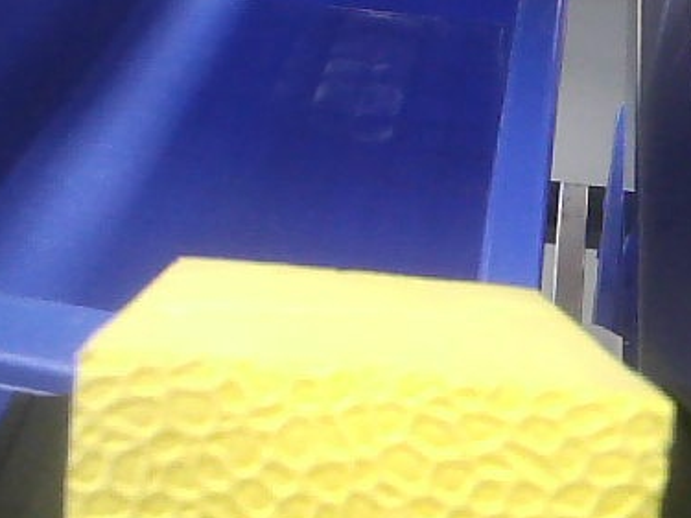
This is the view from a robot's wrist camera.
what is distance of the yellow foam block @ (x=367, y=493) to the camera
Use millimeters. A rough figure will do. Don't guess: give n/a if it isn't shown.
80
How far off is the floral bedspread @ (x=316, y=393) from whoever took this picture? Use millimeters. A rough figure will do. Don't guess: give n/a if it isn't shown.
n/a
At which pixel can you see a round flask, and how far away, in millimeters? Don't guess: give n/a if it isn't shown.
n/a
